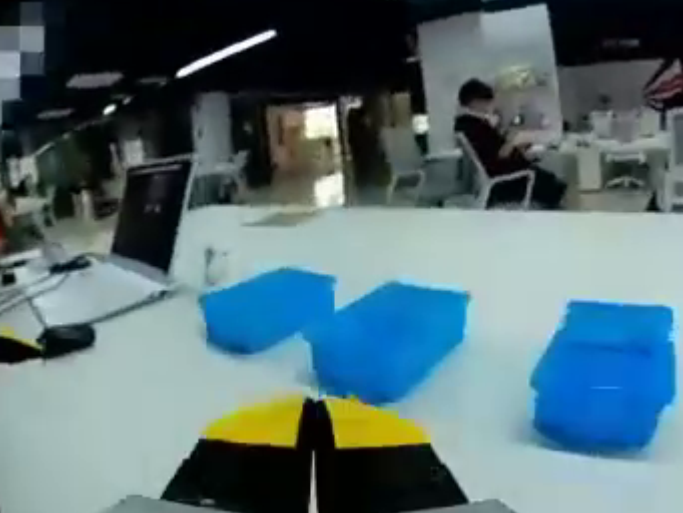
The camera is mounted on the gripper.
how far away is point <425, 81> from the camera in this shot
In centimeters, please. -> 478.3
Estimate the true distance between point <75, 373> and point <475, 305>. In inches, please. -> 21.2
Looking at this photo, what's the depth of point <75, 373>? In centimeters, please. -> 45.2
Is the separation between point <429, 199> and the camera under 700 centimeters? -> yes
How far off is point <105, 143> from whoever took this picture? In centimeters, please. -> 452.8
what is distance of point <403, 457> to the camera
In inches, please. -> 3.2
